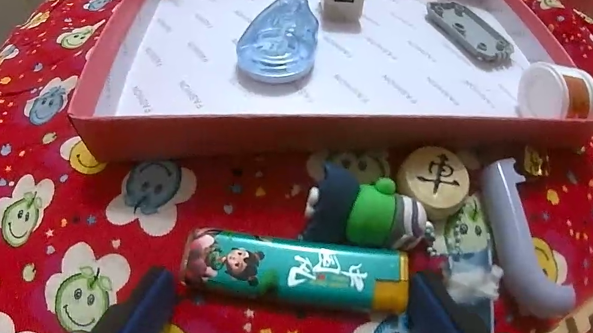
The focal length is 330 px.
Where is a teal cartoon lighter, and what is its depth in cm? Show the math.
Location: (227, 262)
Opposite edges: (292, 303), (299, 241)
Apparent span = √((299 - 292)² + (303 - 241)²) = 62 px
Real span ≈ 2.1 cm
Depth = focal length · real span / apparent span = 330 · 2.1 / 62 = 11.2 cm
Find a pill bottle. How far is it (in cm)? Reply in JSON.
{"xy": [549, 90], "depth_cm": 13.2}
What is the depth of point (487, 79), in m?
0.175
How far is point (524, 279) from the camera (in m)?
0.098
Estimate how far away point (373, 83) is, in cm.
16.6
